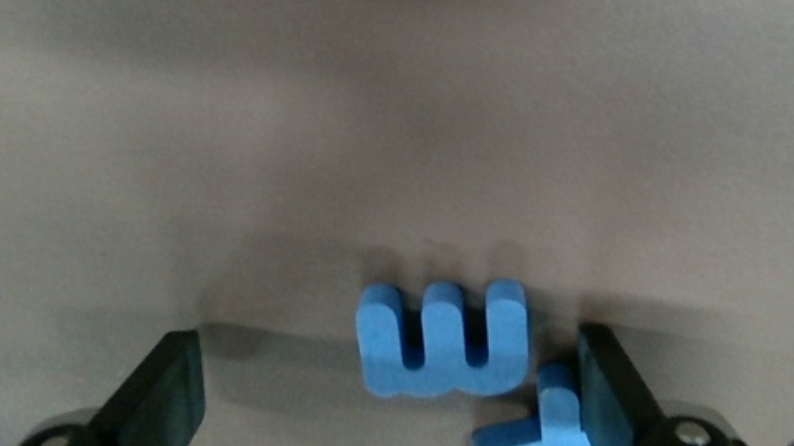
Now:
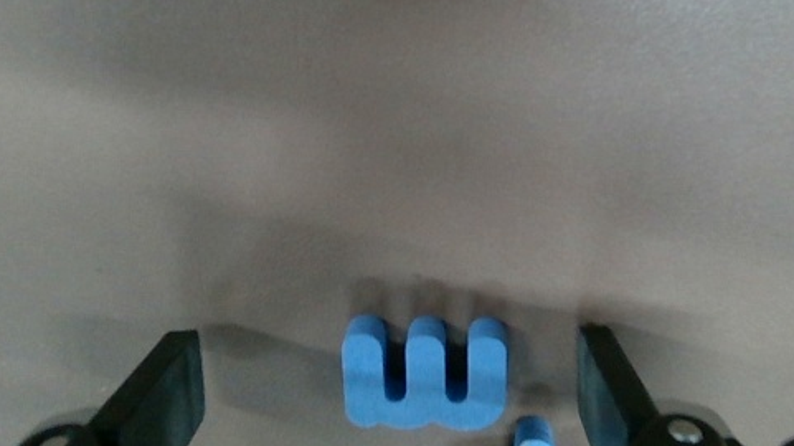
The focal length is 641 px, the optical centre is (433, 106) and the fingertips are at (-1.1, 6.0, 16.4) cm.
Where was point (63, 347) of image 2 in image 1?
[64, 343]
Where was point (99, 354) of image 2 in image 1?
[101, 347]
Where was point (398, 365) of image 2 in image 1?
[415, 333]
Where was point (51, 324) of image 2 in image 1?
[51, 319]
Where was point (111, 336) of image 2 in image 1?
[113, 327]
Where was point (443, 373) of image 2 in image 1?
[461, 339]
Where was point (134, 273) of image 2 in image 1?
[136, 257]
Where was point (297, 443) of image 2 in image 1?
[319, 417]
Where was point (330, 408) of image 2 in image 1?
[349, 381]
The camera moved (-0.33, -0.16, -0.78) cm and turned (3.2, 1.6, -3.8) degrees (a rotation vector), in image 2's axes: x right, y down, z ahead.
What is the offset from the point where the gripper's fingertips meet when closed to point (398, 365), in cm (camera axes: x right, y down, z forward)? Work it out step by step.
Same point in image 1: (415, 333)
Lens distortion: small
Without the rotation = (415, 333) rotated by (-3.2, -1.6, 3.8) degrees = (380, 372)
Shift in x = 380 - 398 = -18 px
Pixels from centre = 380 - 433 = -53 px
Depth = (focal length × move right - pixels from centre × move ahead) / shift = (641 × (-0.33) - (-53) × (-0.78)) / (-18) = (-211.53 - 41.34) / (-18) = -252.87 / (-18) = 14.0 cm
Right of the camera = (x - centre x) × depth / focal length = (398 - 433) × 14.0 / 641 = -0.8 cm
Down from the camera = (y - centre y) × depth / focal length = (365 - 106) × 14.0 / 641 = 5.7 cm
From the fingertips = (right, down, depth) - fingertips = (-0.8, 5.7, 14.0) - (-1.1, 6.0, 16.4) = (0.3, -0.3, -2.4) cm
If I closed now, would that point be between the fingertips? yes
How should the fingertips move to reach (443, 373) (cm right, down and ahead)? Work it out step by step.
Same point in image 1: (461, 339)
Lens distortion: small
Without the rotation = (461, 339) rotated by (-3.2, -1.6, 3.8) degrees = (426, 381)
Shift in x = 426 - 443 = -17 px
Pixels from centre = 426 - 433 = -7 px
Depth = (focal length × move right - pixels from centre × move ahead) / shift = (641 × (-0.33) - (-7) × (-0.78)) / (-17) = (-211.53 - 5.46) / (-17) = -216.99 / (-17) = 12.8 cm
Right of the camera = (x - centre x) × depth / focal length = (443 - 433) × 12.8 / 641 = 0.2 cm
Down from the camera = (y - centre y) × depth / focal length = (373 - 106) × 12.8 / 641 = 5.3 cm
From the fingertips = (right, down, depth) - fingertips = (0.2, 5.3, 12.8) - (-1.1, 6.0, 16.4) = (1.3, -0.7, -3.6) cm
If I closed now, would that point be between the fingertips? maybe
